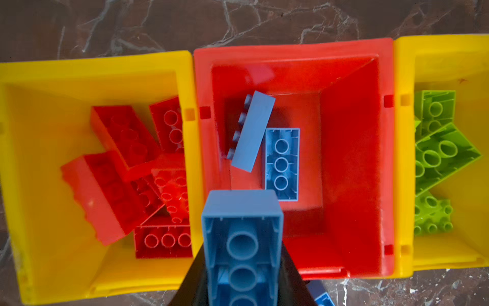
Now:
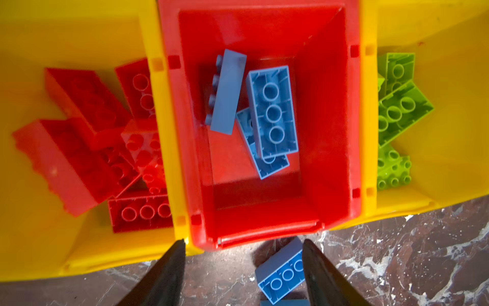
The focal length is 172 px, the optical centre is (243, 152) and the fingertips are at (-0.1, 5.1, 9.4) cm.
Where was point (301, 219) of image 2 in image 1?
[324, 263]
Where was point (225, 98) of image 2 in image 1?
[248, 137]
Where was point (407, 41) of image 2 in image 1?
[446, 77]
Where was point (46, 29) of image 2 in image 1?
[98, 80]
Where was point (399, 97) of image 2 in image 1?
[438, 139]
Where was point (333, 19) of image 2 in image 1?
[365, 66]
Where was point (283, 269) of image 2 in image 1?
out of view
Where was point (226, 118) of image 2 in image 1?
[248, 156]
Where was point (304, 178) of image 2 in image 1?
[327, 216]
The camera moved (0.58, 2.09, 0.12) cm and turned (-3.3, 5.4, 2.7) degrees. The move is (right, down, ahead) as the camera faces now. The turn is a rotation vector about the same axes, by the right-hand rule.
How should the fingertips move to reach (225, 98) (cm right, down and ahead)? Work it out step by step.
Same point in image 1: (248, 137)
Lens distortion: small, but non-square pixels can throw off triangulation
Depth ≈ 14.5 cm
Right of the camera ≈ -1.6 cm
Down from the camera ≈ -4.2 cm
From the fingertips = (right, down, depth) - fingertips = (-1.6, -4.2, 14.5) - (-0.1, 5.1, 9.4) = (-1.5, -9.3, 5.1) cm
Would closing now pinch that exact spot? no
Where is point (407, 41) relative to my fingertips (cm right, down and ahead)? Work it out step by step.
Same point in image 1: (446, 77)
Lens distortion: small
Corrected for the turn = (446, 77) rotated by (3.3, -5.4, -2.7) degrees = (412, 64)
Parallax in y = 64 - 41 = 23 px
Pixels from centre = 64 - 152 = -88 px
Depth = (focal length · move down - pixels from centre · move ahead) / parallax = (172 · 2.09 - (-88) · 0.12) / 23 = (359.48 - (-10.56)) / 23 = 370.04 / 23 = 16.1 cm
Right of the camera ≈ 15.4 cm
Down from the camera ≈ -9.8 cm
From the fingertips = (right, down, depth) - fingertips = (15.4, -9.8, 16.1) - (-0.1, 5.1, 9.4) = (15.5, -14.9, 6.7) cm
Would closing now pinch that exact spot? no
